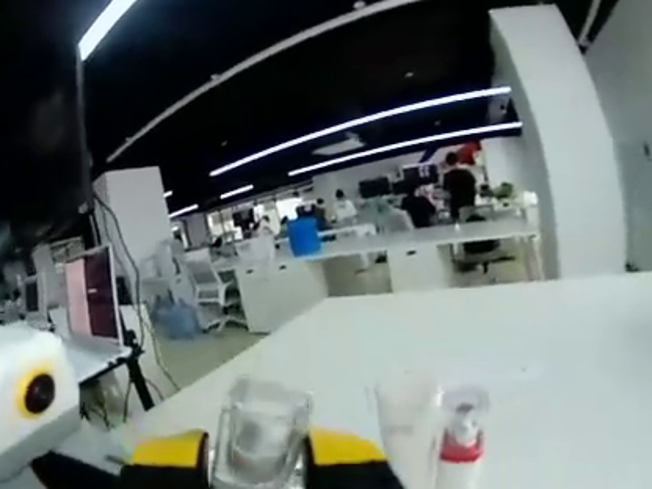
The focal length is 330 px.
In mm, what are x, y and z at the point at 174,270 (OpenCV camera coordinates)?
(-1846, 295, 3721)

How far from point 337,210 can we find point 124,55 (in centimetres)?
372.3

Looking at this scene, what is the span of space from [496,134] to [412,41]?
2947 millimetres

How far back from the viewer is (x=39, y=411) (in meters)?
0.090

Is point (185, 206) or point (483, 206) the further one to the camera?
point (185, 206)

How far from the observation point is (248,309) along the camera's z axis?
10.290 feet

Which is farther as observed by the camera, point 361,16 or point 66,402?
point 361,16

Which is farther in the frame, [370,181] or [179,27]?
[370,181]

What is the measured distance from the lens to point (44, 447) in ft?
0.302

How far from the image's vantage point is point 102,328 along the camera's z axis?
23.94 inches

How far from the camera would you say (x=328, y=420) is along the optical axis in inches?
18.94

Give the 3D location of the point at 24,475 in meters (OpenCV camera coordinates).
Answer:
(-0.133, 0.105, 0.072)

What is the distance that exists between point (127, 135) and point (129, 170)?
0.907 m

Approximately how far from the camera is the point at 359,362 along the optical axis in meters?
0.682

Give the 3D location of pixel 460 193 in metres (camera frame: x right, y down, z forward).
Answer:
(1.724, -0.673, 3.922)

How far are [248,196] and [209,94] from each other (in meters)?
2.252

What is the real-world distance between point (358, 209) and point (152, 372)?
12.859ft

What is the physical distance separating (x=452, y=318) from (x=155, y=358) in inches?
79.05

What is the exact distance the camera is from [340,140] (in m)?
5.459

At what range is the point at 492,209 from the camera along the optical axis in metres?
3.404

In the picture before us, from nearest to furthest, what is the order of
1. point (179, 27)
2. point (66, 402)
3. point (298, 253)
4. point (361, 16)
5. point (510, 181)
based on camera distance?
point (66, 402)
point (179, 27)
point (361, 16)
point (298, 253)
point (510, 181)

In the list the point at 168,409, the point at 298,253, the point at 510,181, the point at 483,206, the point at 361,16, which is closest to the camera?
the point at 168,409

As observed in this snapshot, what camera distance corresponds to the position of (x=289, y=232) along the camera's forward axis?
127.19 inches
